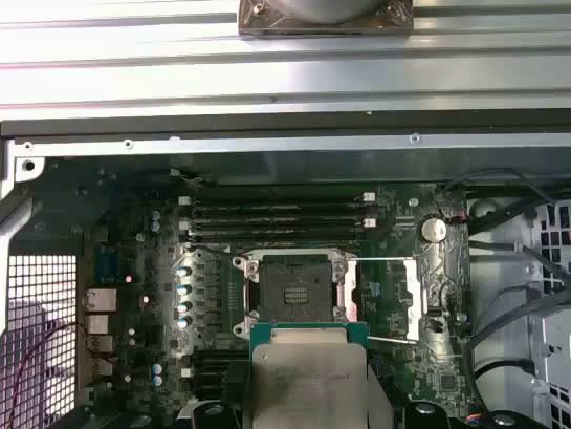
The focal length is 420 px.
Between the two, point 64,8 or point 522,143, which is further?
point 64,8

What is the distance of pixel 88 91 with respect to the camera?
382 millimetres

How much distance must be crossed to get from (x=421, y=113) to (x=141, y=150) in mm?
136

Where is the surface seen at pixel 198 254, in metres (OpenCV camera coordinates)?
(-0.072, 0.033, 0.343)

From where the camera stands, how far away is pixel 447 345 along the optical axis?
334 millimetres

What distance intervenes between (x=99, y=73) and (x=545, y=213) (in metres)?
0.410

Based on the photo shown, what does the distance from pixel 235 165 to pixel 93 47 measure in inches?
8.07

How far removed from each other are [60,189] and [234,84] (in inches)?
7.67

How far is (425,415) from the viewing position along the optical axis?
109 millimetres

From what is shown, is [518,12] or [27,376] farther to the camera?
[518,12]

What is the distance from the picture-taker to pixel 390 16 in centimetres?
37.2

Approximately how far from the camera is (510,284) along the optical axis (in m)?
0.352

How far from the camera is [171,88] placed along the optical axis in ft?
1.257

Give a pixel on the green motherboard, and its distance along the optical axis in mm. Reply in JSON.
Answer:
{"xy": [125, 240], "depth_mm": 346}

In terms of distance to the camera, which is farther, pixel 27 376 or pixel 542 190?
pixel 542 190

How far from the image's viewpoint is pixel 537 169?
31.0 centimetres

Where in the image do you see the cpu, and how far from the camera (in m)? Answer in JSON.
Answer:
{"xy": [310, 393], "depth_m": 0.153}

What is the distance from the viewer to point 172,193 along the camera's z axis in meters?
0.349

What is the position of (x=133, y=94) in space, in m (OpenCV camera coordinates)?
(-0.140, -0.110, 0.382)
